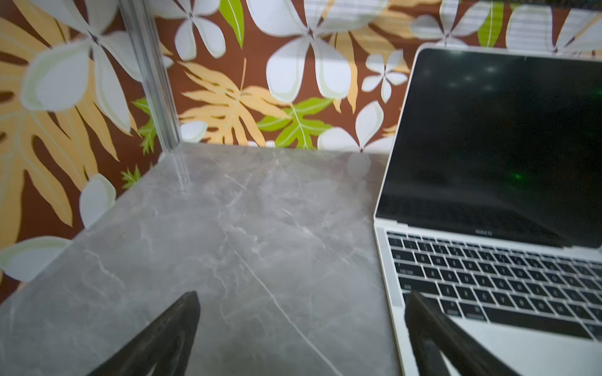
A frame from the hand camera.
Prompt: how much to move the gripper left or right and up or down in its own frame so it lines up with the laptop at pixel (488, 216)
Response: You'd move 26.0cm right and 7.8cm down.

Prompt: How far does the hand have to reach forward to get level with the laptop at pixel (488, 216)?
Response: Approx. 17.9cm.

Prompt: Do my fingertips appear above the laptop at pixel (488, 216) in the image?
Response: No.

